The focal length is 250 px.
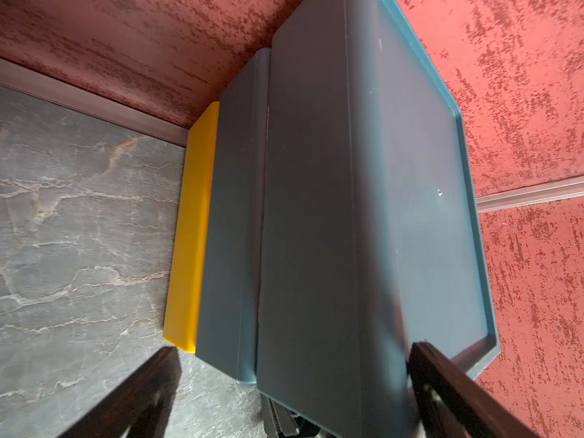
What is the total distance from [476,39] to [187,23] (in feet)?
0.739

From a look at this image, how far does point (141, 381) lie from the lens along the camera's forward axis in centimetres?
7.5

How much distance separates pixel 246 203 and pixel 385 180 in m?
0.089

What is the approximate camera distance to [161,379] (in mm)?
84

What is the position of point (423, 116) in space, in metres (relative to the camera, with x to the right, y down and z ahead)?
(0.087, -0.063, 0.160)

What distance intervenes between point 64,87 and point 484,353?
396 mm

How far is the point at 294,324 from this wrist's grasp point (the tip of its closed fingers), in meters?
0.015

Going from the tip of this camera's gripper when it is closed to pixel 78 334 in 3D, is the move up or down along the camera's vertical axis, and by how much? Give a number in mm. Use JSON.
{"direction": "down", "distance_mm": 35}

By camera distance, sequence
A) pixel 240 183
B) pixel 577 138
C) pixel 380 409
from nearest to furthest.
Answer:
pixel 380 409 < pixel 240 183 < pixel 577 138

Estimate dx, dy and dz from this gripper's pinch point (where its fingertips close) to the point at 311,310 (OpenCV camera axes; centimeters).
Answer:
(0.7, -1.4, 0.7)

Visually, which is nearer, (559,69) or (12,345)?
(12,345)

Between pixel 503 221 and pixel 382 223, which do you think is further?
pixel 503 221

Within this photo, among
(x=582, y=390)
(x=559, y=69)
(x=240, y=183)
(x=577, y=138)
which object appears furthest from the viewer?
(x=582, y=390)

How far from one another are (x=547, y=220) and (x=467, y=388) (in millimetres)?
704

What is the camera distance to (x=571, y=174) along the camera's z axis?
48.2cm

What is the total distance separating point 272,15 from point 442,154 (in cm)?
15.6

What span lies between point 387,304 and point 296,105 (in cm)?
10.5

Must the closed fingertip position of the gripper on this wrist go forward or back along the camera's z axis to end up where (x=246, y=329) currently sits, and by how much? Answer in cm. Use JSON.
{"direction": "forward", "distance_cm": 3.8}

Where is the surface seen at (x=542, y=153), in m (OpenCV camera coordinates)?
(0.407, -0.099, 0.392)

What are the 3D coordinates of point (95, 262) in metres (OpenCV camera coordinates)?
(-0.166, 0.034, 0.210)

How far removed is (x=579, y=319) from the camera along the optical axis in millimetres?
489

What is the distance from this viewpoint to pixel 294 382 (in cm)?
10.3

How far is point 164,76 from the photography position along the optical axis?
22.9cm

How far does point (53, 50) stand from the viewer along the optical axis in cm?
20.2

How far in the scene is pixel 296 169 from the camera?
0.125 m

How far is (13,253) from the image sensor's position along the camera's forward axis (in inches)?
7.06

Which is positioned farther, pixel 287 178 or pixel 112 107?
pixel 112 107
